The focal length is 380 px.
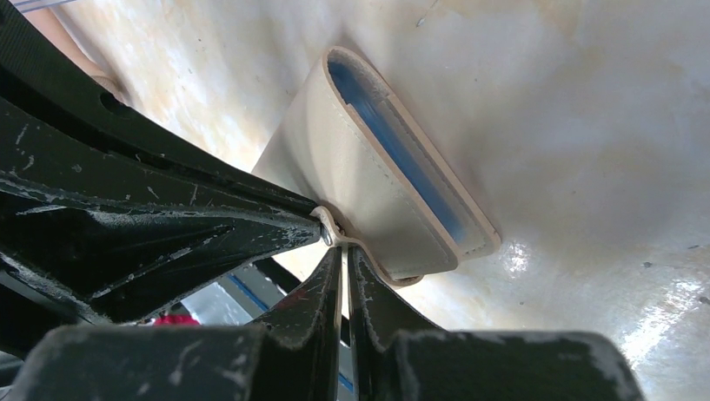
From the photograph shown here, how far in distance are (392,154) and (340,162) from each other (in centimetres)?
1.8

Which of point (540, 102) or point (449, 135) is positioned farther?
point (449, 135)

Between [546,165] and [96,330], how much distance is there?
3.69 inches

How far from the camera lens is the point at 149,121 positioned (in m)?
0.11

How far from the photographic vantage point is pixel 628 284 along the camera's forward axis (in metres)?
0.09

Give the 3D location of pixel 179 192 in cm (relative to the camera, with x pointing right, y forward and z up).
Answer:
(-5.1, 10.9, 0.2)

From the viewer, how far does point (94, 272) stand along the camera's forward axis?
0.379 ft

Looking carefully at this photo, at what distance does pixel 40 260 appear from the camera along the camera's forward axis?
0.10m

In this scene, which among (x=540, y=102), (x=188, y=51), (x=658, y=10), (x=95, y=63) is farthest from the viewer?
(x=95, y=63)

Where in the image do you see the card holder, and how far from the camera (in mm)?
(377, 173), 116 mm

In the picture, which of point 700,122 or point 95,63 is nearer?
point 700,122

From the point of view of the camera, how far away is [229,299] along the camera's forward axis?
44.8cm

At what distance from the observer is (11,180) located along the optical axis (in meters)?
0.07

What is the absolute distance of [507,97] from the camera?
0.09 m

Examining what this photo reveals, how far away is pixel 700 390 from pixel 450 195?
3.16 inches

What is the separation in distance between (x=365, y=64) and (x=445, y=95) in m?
0.03

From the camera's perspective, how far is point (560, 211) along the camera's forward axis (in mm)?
96

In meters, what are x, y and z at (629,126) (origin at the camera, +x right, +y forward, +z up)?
(0.055, 0.075, 0.015)
